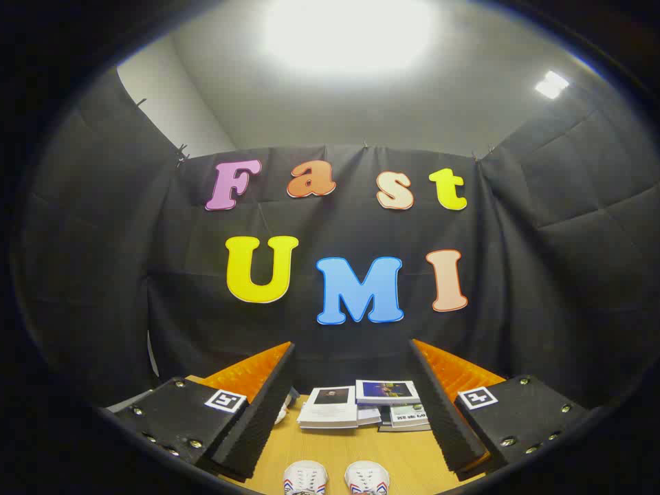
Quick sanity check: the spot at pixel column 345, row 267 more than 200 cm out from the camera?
No
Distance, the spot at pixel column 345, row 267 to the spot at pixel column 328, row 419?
65.5 cm
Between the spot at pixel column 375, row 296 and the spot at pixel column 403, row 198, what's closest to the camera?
The spot at pixel column 375, row 296
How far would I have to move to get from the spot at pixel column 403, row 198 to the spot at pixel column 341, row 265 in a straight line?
48.1 cm
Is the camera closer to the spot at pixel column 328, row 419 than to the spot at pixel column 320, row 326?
Yes
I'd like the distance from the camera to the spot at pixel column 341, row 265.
92.6 cm
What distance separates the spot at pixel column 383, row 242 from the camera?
95.3 cm
